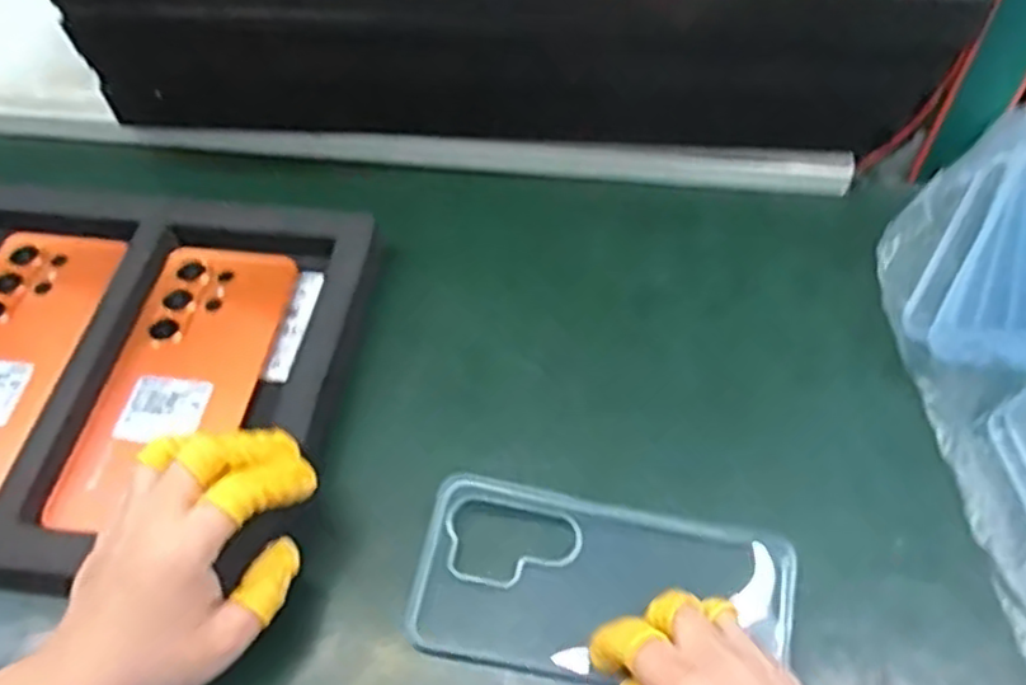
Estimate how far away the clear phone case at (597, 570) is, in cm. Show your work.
Edges: (417, 562), (791, 635)
Real size ≈ 17.8 cm
Size in the image = √((791 − 417)² + (635 − 562)²) = 381 px
Focal length ≈ 820 px
Depth = focal length × real size ÷ size in the image = 820 × 17.8 ÷ 381 = 38.3 cm
